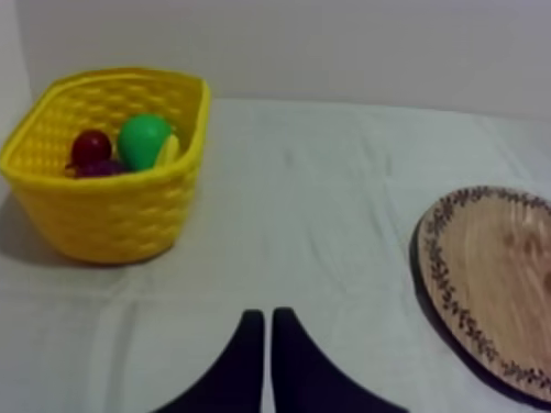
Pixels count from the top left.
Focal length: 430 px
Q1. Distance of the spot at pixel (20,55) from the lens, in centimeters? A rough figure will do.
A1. 57

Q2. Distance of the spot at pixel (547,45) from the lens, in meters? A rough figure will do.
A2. 0.63

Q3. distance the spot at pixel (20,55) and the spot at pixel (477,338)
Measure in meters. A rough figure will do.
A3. 0.74

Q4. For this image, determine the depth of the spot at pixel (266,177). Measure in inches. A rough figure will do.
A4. 20

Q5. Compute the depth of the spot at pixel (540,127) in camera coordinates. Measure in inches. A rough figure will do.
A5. 28

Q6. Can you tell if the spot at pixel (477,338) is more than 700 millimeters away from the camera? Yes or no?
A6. no

